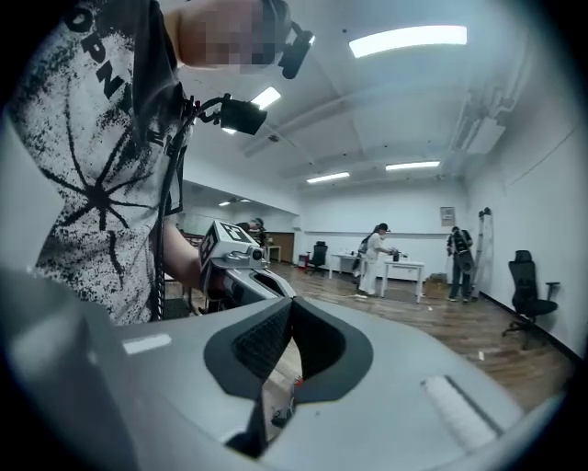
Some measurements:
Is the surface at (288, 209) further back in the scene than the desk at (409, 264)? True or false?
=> true
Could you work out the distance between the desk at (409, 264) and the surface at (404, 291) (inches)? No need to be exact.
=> Best guess: 50 in.
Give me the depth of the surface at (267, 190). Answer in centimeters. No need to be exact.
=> The camera is 466 cm from the surface at (267, 190).
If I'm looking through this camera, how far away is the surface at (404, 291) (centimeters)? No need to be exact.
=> 299 cm from the camera.
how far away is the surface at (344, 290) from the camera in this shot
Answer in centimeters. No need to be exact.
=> 338 cm, roughly.
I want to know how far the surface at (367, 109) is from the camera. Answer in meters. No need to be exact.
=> Somewhere near 1.98 m.
